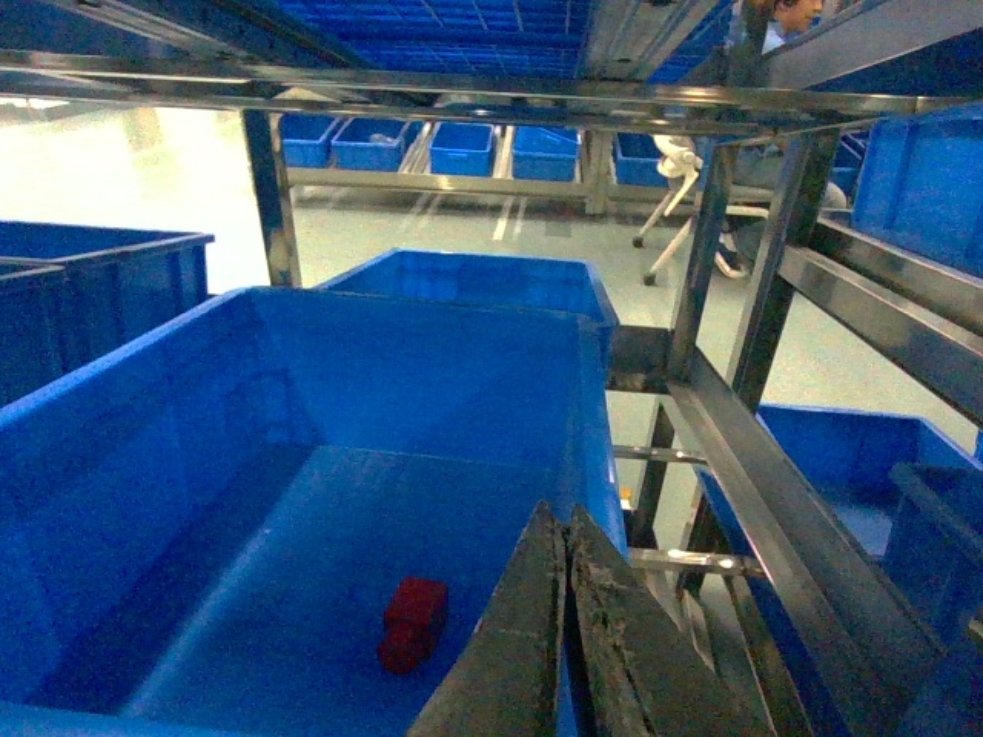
(1) Looking at the picture, what's the actual width of the red block near (415, 621), in m?
Solution: 0.038 metres
(2) depth from camera for the red block near (415, 621)
(in m)
Solution: 0.385 metres
(3) From end to end, how long is the red block near (415, 621), in m?
Solution: 0.058 metres
